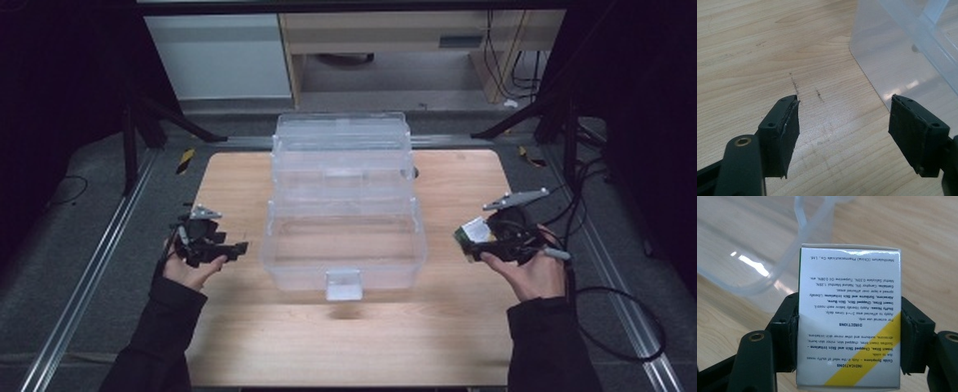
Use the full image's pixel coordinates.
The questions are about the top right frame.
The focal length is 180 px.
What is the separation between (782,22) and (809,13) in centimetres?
3.9

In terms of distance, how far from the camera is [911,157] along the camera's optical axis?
0.080 meters

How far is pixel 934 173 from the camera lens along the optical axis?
0.244ft

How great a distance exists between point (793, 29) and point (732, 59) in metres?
0.085

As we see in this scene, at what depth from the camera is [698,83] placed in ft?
0.634

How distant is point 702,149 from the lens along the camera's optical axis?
167 mm

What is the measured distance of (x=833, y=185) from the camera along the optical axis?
160 mm

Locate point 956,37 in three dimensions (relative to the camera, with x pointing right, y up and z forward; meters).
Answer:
(0.172, 0.081, 0.236)

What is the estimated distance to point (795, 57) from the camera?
213mm

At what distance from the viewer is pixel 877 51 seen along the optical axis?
173mm

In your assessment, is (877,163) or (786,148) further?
(877,163)

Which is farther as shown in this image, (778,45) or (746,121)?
(778,45)

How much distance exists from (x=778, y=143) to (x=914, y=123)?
5.9 centimetres

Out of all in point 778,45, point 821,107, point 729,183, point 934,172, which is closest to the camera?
point 729,183

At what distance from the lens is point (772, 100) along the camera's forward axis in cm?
19.0

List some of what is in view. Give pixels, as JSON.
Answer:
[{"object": "clear box", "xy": [922, 57]}]

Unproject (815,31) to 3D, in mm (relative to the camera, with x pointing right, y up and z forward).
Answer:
(-16, 86, 230)
